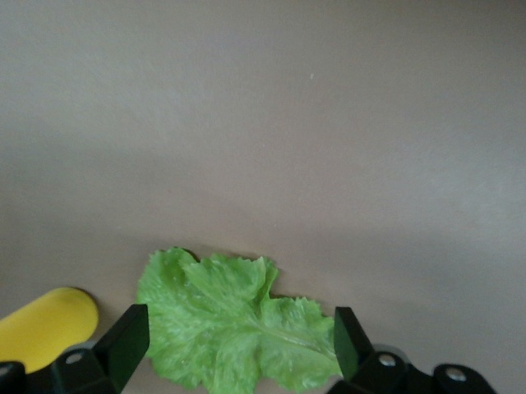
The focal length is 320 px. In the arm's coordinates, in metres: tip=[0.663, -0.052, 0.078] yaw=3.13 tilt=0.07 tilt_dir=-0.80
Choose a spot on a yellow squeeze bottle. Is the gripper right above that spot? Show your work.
Yellow squeeze bottle: at (59, 320)
Where the gripper would land: (252, 277)
Error right in the image ≈ -0.130 m
Error up in the image ≈ -0.026 m
Image right, in the arm's axes = (cos(yaw), sin(yaw)) = (cos(3.13), sin(3.13)) = (-1.000, 0.012)
Image up, in the arm's axes = (-sin(yaw), cos(yaw)) = (-0.012, -1.000)
Move = error right × image right + error up × image up = -0.130 × (-1.000, 0.012) + (-0.026) × (-0.012, -1.000) = (0.130, 0.024) m
Goal = tip + move = (0.663, -0.052) + (0.130, 0.024) = (0.793, -0.028) m
Distance to move = √(0.130² + 0.024²) = 0.132 m
Lined up (within 0.02 m)? 0.132 ≥ 0.02, so no
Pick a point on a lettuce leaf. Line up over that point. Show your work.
Lettuce leaf: at (222, 334)
Where the gripper would land: (252, 277)
Error right in the image ≈ -0.024 m
Error up in the image ≈ -0.047 m
Image right, in the arm's axes = (cos(yaw), sin(yaw)) = (cos(3.13), sin(3.13)) = (-1.000, 0.012)
Image up, in the arm's axes = (-sin(yaw), cos(yaw)) = (-0.012, -1.000)
Move = error right × image right + error up × image up = -0.024 × (-1.000, 0.012) + (-0.047) × (-0.012, -1.000) = (0.025, 0.047) m
Goal = tip + move = (0.663, -0.052) + (0.025, 0.047) = (0.688, -0.005) m
Distance to move = √(0.025² + 0.047²) = 0.053 m
Lined up before moving (within 0.02 m)? 0.053 ≥ 0.02, so no
